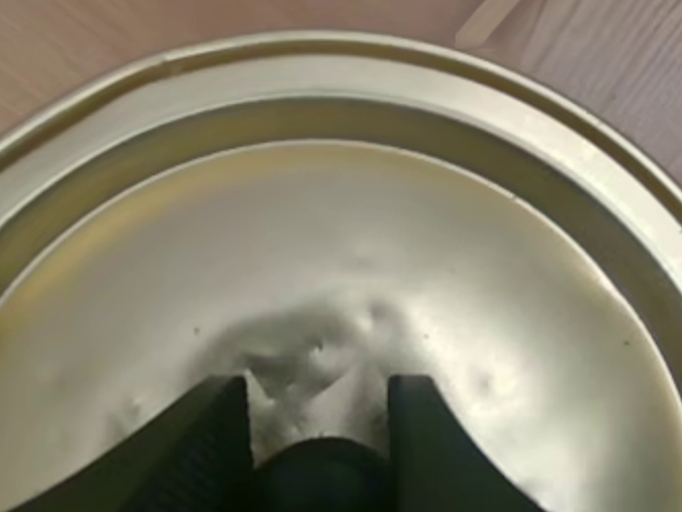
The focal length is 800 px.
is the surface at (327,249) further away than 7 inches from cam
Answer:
No
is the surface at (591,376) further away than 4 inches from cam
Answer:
Yes
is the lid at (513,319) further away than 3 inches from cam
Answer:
Yes
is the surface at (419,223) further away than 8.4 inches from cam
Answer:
No
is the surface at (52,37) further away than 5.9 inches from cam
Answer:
Yes
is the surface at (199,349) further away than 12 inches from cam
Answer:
No
